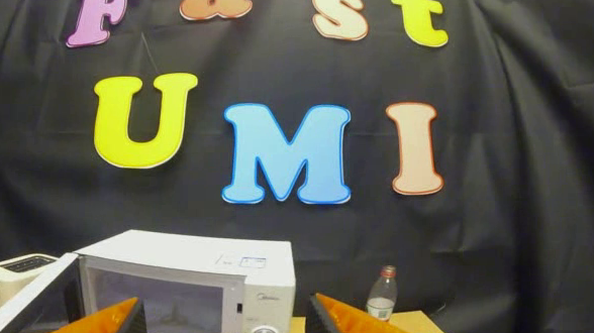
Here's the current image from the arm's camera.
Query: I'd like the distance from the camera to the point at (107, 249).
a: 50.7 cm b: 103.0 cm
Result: a
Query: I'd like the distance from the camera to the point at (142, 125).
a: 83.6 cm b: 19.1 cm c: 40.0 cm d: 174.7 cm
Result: a
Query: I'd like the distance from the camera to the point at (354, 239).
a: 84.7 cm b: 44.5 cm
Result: a
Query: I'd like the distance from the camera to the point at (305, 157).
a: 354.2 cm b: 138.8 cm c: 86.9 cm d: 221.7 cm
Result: c
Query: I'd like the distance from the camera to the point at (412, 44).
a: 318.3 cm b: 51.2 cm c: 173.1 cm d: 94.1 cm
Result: d
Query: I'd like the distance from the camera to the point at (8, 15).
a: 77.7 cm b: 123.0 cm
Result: a
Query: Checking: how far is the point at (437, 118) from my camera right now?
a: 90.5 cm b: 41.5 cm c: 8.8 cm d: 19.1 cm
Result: a
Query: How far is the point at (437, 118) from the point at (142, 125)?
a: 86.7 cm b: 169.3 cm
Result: a
